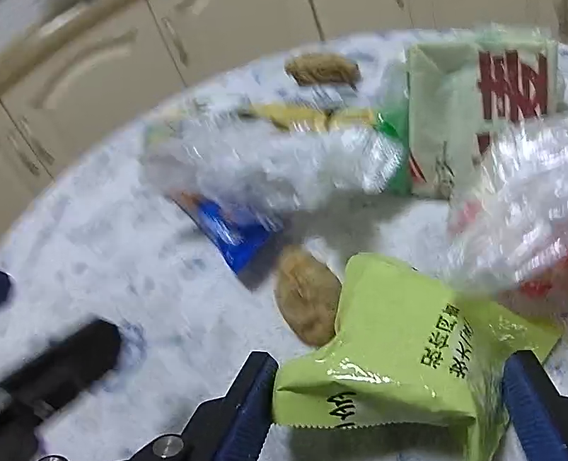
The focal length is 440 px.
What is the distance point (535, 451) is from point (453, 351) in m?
0.03

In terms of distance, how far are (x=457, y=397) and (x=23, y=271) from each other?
29.5cm

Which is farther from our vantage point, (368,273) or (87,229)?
(87,229)

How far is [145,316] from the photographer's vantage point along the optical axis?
0.19 meters

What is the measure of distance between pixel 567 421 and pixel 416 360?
3.9 centimetres

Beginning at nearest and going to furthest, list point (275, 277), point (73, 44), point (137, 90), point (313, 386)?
point (313, 386), point (275, 277), point (73, 44), point (137, 90)

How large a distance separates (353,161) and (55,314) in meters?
0.18

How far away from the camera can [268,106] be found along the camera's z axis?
0.732 ft

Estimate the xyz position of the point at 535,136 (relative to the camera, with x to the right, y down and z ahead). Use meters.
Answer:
(0.075, -0.030, 0.113)

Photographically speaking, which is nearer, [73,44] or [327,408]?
[327,408]

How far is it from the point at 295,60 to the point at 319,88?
3.7 cm

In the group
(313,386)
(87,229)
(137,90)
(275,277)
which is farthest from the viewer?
(137,90)

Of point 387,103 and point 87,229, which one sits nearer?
point 387,103

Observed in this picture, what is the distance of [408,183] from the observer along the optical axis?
0.572ft

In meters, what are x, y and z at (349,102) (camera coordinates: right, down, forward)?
(0.036, -0.075, 0.244)

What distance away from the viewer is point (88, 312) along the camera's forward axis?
0.21 m

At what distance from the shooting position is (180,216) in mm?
234

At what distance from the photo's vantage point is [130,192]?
27.7 cm

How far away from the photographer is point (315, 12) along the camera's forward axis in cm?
115.5

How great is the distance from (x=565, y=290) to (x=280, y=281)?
0.10 m

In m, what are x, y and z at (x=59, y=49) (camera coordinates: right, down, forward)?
(-0.560, -0.421, 0.881)

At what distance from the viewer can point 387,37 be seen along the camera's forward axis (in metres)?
0.30

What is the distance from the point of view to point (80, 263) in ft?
0.81
